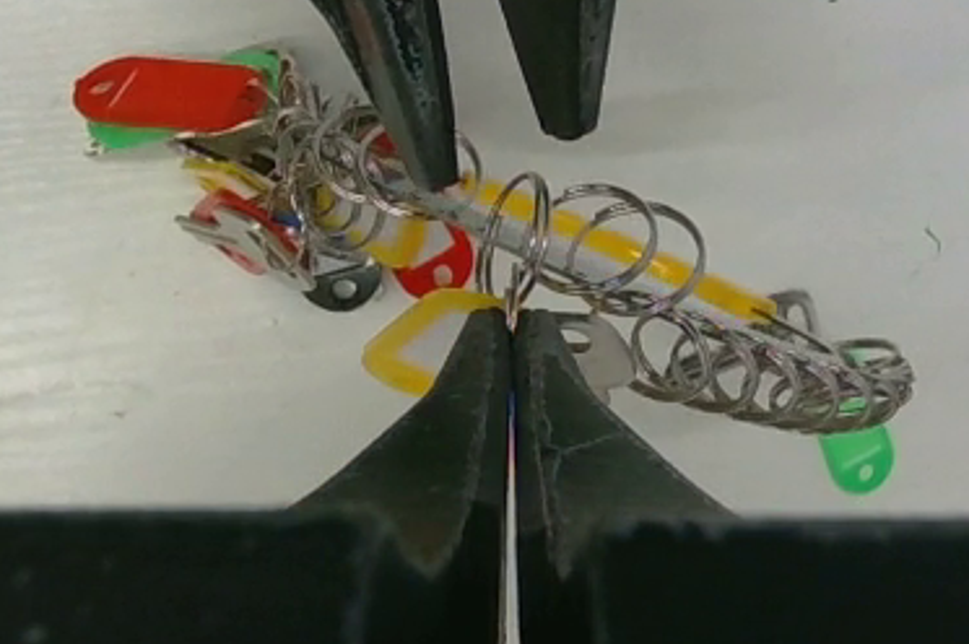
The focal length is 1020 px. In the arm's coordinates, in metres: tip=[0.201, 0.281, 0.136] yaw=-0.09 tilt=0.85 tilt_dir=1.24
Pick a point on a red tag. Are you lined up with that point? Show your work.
Red tag: pixel (138, 92)
Where the gripper would land if lowered straight down: (390, 242)
Gap right in the image ≈ -0.062 m
Gap up in the image ≈ 0.039 m
Image right, in the arm's axes = (cos(yaw), sin(yaw)) = (cos(-0.09), sin(-0.09)) = (0.996, -0.090)
Image up, in the arm's axes = (-sin(yaw), cos(yaw)) = (0.090, 0.996)
Move = gap right * image right + gap up * image up = -0.062 * (0.996, -0.090) + 0.039 * (0.090, 0.996) = (-0.058, 0.044) m
Goal = tip + move = (0.201, 0.281) + (-0.058, 0.044) = (0.143, 0.325) m
Length of the move = sqrt((-0.058)^2 + 0.044^2) = 0.073 m
Lined up (within 0.02 m)? 0.073 >= 0.02, so no
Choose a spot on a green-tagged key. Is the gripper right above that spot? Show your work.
Green-tagged key: pixel (107, 138)
Where the gripper would land if lowered straight down: (390, 242)
Gap right in the image ≈ -0.069 m
Gap up in the image ≈ 0.027 m
Image right, in the arm's axes = (cos(yaw), sin(yaw)) = (cos(-0.09), sin(-0.09)) = (0.996, -0.090)
Image up, in the arm's axes = (-sin(yaw), cos(yaw)) = (0.090, 0.996)
Move = gap right * image right + gap up * image up = -0.069 * (0.996, -0.090) + 0.027 * (0.090, 0.996) = (-0.066, 0.033) m
Goal = tip + move = (0.201, 0.281) + (-0.066, 0.033) = (0.135, 0.314) m
Length of the move = sqrt((-0.066)^2 + 0.033^2) = 0.074 m
Lined up (within 0.02 m)? 0.074 >= 0.02, so no
